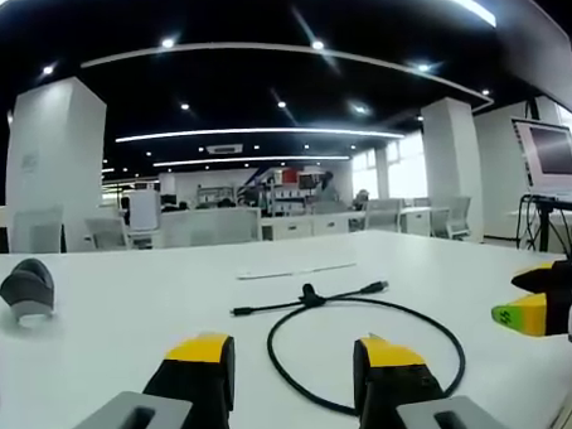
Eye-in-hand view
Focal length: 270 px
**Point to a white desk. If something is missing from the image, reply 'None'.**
(119, 316)

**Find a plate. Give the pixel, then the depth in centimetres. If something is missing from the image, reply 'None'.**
None

